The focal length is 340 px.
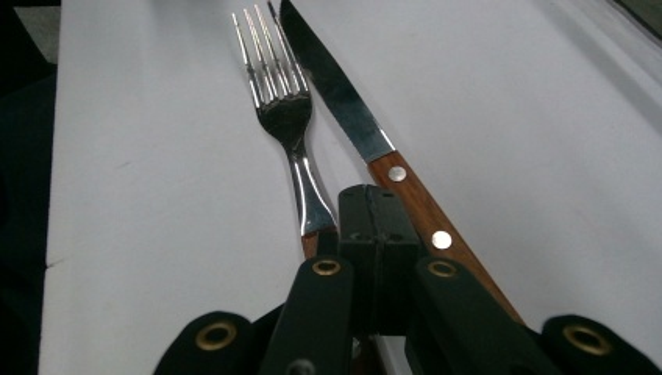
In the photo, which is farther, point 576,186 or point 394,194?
point 576,186

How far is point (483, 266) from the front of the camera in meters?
0.102

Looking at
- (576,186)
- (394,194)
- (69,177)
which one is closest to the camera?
(394,194)

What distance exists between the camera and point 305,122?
138 mm

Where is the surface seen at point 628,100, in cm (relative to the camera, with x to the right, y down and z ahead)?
(11.8, -3.4, 13.3)

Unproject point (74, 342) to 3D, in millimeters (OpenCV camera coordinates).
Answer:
(-85, 52, 112)

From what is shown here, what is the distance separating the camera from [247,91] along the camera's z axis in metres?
0.154

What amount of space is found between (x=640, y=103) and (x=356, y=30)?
0.400 ft

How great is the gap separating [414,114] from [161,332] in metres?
0.122

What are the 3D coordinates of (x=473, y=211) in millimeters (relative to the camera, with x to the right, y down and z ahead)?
(50, 9, 119)

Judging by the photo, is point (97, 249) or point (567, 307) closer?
point (567, 307)

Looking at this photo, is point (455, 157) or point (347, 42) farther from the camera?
point (347, 42)

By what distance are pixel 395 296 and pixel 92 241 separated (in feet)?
0.386

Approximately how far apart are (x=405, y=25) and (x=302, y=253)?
120mm

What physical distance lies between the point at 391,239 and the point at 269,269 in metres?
0.057

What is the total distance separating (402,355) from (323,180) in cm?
6.7

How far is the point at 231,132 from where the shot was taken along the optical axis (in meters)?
0.144

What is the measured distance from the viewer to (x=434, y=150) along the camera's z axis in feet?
0.431

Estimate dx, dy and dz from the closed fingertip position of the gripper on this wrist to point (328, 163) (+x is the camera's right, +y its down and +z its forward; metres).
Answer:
(-0.010, -0.016, 0.020)

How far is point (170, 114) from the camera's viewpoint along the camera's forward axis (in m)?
0.152

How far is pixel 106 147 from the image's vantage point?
0.484 ft

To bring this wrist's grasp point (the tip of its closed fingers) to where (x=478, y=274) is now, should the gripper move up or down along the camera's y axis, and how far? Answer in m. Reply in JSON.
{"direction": "down", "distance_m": 0.018}

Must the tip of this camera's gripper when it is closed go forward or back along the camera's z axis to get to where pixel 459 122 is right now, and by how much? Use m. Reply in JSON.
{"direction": "forward", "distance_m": 0.024}

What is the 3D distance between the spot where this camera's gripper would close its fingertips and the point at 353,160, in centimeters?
2.6

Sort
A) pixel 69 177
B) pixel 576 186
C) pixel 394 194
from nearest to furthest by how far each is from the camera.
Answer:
pixel 394 194 → pixel 576 186 → pixel 69 177

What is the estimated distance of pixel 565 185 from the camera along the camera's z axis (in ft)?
0.395

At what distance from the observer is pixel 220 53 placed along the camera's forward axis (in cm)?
16.6
